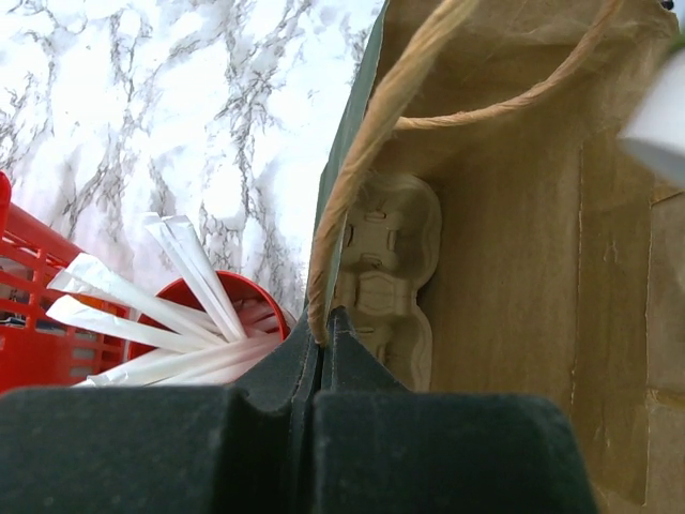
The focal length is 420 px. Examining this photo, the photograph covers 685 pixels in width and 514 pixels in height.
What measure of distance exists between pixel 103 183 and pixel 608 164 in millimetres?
487

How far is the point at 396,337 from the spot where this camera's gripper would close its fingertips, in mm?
180

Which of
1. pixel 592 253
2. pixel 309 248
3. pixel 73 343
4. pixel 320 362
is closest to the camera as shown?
pixel 320 362

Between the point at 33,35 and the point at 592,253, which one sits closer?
the point at 592,253

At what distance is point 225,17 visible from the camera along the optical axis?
0.519 meters

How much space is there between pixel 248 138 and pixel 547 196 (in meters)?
0.358

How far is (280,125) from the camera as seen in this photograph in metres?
0.487

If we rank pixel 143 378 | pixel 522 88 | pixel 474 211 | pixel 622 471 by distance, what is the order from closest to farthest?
pixel 622 471 < pixel 522 88 < pixel 143 378 < pixel 474 211

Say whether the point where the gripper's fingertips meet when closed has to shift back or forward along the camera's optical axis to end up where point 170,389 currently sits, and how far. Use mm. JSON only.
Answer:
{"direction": "back", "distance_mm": 115}

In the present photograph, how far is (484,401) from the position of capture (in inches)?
1.30

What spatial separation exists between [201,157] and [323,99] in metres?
0.158

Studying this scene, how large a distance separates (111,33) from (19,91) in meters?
0.129

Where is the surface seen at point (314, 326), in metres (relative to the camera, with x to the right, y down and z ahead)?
(-0.008, 0.016, 0.106)

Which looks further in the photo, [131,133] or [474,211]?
[131,133]

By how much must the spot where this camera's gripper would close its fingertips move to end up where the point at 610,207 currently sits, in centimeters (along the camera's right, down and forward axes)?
(12.4, -4.3, 3.4)

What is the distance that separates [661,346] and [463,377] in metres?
0.145

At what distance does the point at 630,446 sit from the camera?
0.522 feet

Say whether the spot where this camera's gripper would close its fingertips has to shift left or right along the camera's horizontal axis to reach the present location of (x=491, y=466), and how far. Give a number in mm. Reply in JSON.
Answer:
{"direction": "right", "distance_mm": 17}

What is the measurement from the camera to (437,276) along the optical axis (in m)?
0.332

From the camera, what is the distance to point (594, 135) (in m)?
0.196

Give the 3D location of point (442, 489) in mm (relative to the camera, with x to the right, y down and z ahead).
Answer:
(7, 16, 29)

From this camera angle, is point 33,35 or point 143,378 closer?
point 143,378

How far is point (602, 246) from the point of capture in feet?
0.608

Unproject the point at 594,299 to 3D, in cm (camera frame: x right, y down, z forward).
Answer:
(11.1, 1.7, 18.5)

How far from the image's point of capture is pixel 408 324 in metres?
0.321

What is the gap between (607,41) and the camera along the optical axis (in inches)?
7.16

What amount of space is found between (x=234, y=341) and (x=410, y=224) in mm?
168
